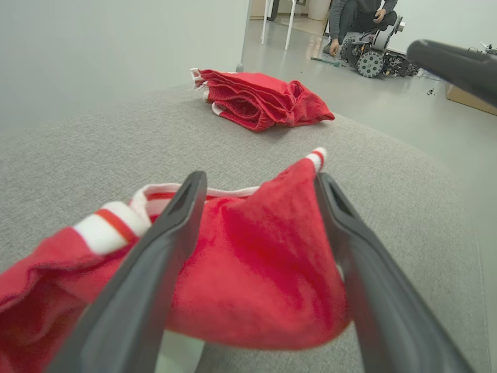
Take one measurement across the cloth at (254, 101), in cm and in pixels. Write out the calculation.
Real size: about 17.0 cm
Endpoints: (206, 98), (326, 107)
Apparent size = sqrt((326 - 206)^2 + (107 - 98)^2) = 120 px
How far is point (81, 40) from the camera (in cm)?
54.3
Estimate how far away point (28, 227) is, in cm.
17.2
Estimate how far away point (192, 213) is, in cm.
8.5
